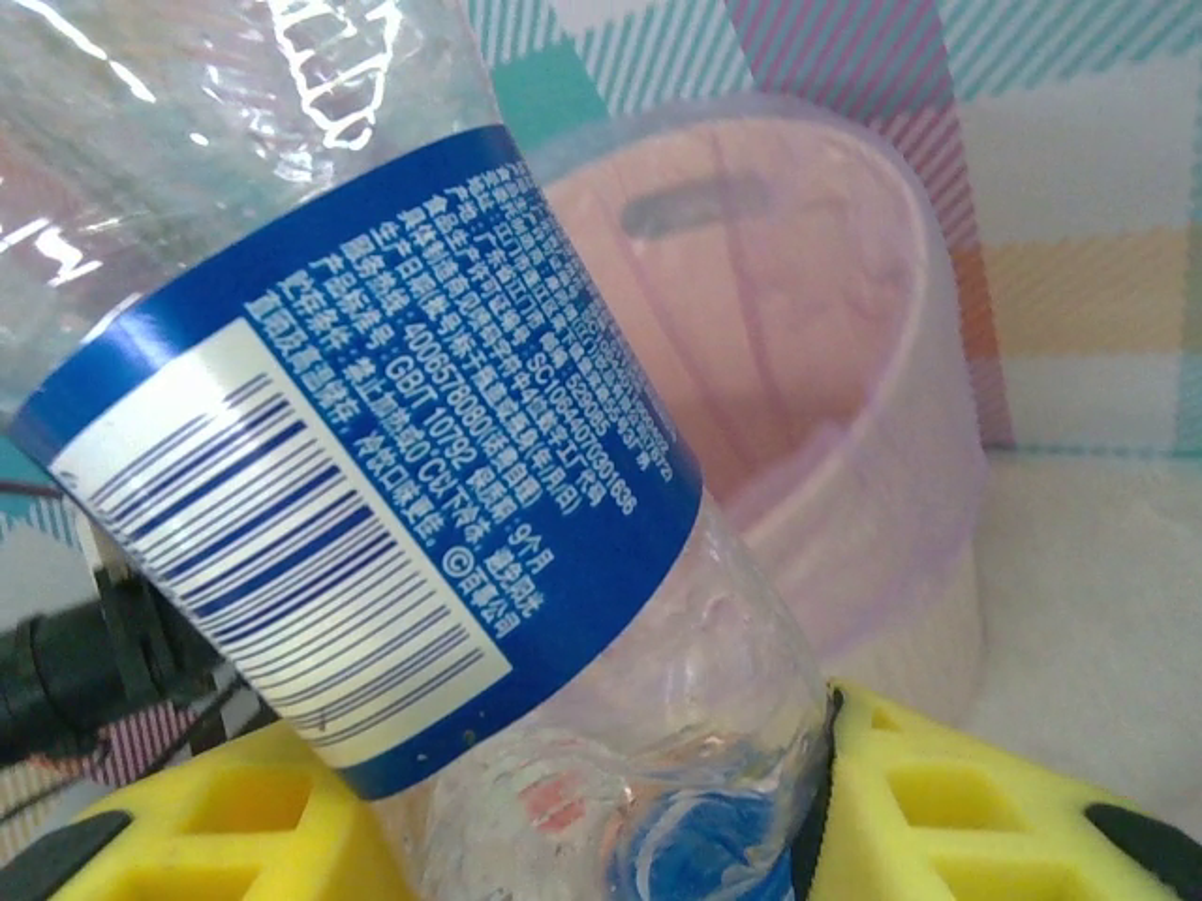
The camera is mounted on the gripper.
<question>How far should the jaws open to grab the glossy blue printed label at column 382, row 442? Roughly is fine.</question>
<answer>5 centimeters</answer>
